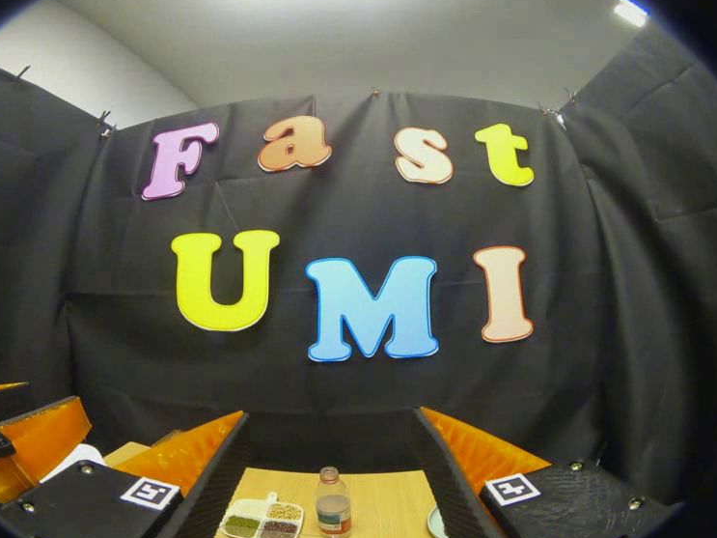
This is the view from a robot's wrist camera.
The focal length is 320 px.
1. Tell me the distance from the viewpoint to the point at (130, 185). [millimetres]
844 millimetres
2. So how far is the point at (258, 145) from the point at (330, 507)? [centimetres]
115 centimetres
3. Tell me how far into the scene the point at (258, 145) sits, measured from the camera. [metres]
0.97 metres
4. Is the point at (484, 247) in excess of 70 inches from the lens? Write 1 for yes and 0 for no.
0
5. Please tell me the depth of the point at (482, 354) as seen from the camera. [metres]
0.81 metres
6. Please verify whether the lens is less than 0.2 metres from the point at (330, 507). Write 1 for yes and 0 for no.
0
